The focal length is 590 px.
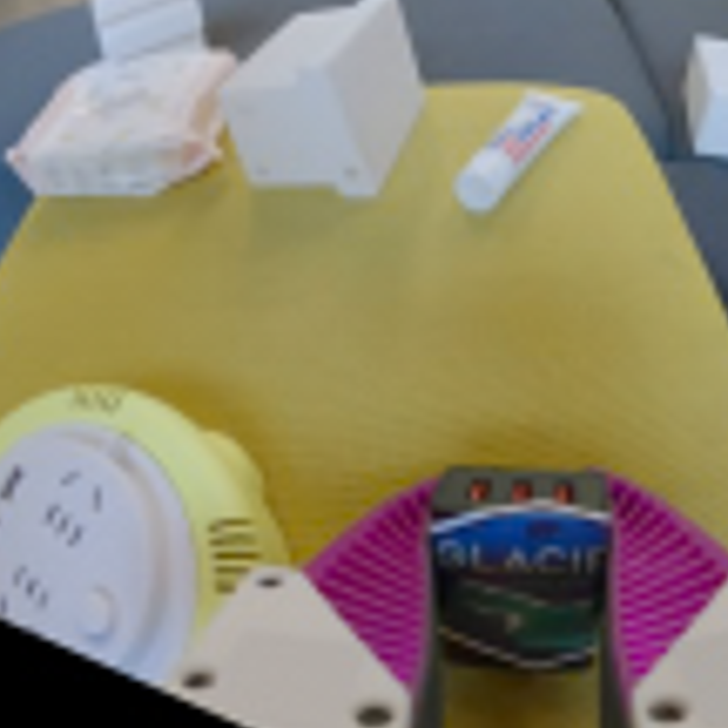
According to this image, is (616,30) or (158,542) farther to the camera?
(616,30)

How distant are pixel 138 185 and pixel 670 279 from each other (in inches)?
13.59

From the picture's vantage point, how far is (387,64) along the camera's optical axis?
34.8 centimetres

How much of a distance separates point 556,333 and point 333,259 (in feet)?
0.42

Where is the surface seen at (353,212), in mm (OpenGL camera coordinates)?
(-8, 89, -343)

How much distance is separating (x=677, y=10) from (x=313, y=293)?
64.1cm

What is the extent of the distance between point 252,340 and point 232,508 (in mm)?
114

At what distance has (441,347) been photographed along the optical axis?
0.28 meters

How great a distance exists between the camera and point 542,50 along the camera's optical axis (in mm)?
529

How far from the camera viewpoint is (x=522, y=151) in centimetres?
34.4

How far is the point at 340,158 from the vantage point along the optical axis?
0.34m

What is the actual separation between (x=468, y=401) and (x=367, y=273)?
95 millimetres

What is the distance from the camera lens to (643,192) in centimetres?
32.0

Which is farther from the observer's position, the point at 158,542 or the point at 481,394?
the point at 481,394

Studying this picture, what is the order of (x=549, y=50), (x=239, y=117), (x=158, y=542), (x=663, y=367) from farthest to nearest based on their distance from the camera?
(x=549, y=50), (x=239, y=117), (x=663, y=367), (x=158, y=542)

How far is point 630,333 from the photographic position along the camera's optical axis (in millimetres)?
266

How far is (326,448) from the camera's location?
0.26m

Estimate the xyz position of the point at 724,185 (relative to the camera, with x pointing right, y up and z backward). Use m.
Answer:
(0.281, 0.135, -0.386)

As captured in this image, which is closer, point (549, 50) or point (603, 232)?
point (603, 232)

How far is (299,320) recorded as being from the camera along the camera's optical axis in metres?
0.30

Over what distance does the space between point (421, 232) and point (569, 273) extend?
8.7 centimetres

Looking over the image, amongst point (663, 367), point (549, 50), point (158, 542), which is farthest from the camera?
point (549, 50)

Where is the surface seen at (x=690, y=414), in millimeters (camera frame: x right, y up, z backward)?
(143, -28, -235)
